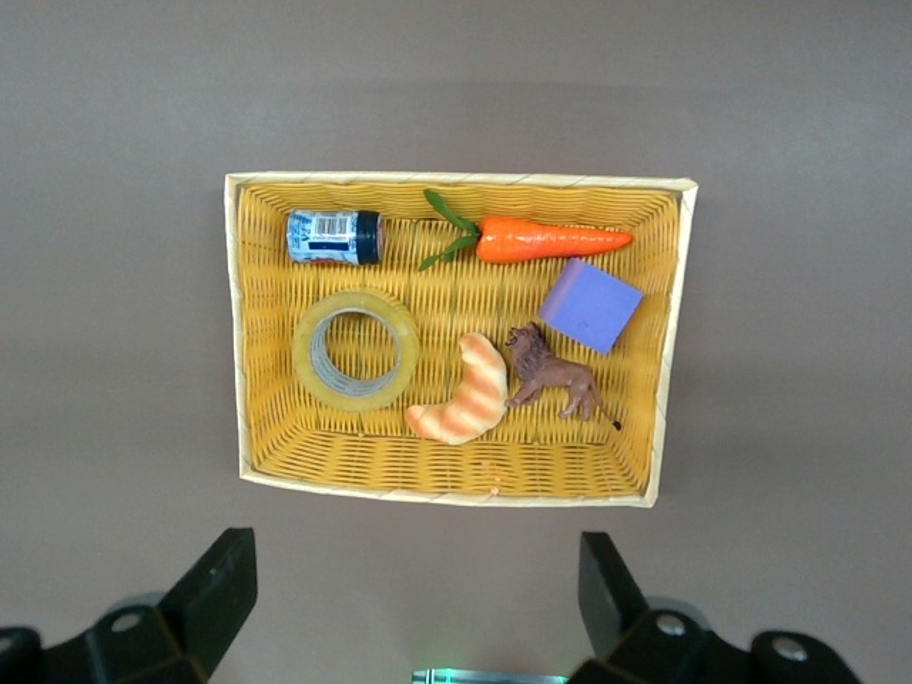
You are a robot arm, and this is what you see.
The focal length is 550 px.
> Does the gripper undershoot the yellow basket located at (539, 459) with its fingertips when it advances 0.2m in its pointing direction?
a: No
b: Yes
b
> Relative to the gripper, is the purple block located at (590, 305) on the right or the left in this photo?
a: left
b: right
b
> Considering only the image's vertical axis, to reach the carrot located at (502, 238), which way does the striped croissant located at (476, 406) need to move?
a: down
b: up
b
> Gripper fixed: must the striped croissant located at (476, 406) move left to align with it?
a: No
b: Yes
b
